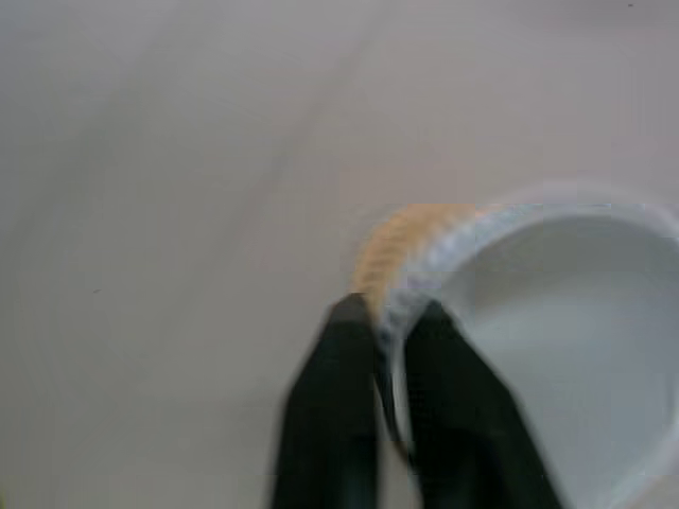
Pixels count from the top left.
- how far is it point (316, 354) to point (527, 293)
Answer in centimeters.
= 6.8
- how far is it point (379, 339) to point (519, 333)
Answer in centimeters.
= 6.3
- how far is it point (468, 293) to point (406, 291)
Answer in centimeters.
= 4.5
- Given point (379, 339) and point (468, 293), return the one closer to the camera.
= point (379, 339)
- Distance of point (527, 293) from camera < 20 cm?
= yes
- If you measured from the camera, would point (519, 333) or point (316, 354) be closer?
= point (316, 354)
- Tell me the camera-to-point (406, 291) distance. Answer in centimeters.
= 7.5
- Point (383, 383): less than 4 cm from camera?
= no
